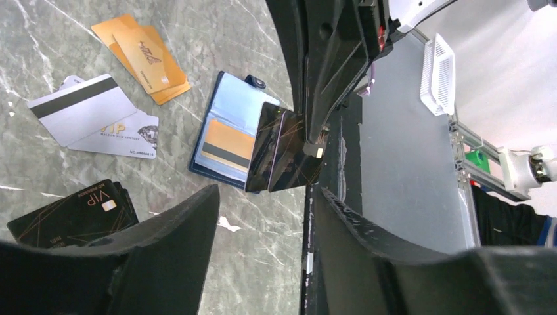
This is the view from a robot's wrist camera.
how far left-right is the orange-gold card at pixel (159,73) relative to the hand
(Unit: inches) Round it.
=> left 6 in
Tell me the sideways distance I'd have to cover to line up with the black VIP card at pixel (87,214). (Unit: inches) Round it.
=> left 7 in
Would the gripper still be short of the black VIP card at pixel (87,214) after advancing 1 in in the direction it points? Answer yes or no.
=> yes
Along the gripper's pointing direction, how far is the fingertip plane from the orange-gold card at pixel (159,73)? (Unit: inches) Round it.
=> 9 in
